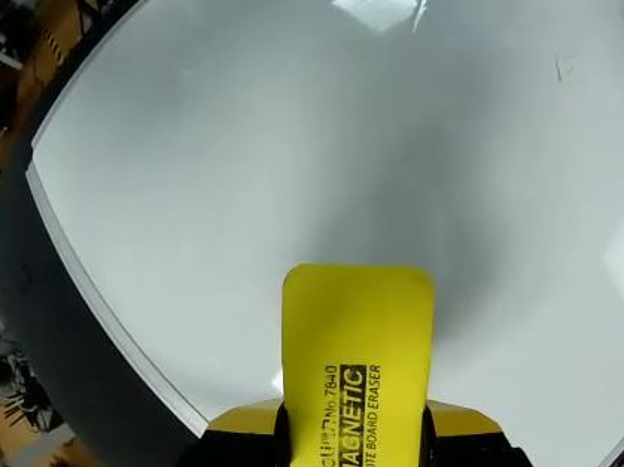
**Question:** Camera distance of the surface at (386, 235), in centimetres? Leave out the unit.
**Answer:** 15.6

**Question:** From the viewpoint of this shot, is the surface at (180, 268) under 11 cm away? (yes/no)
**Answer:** No.

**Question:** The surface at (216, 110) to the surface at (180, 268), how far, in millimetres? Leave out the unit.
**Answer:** 96

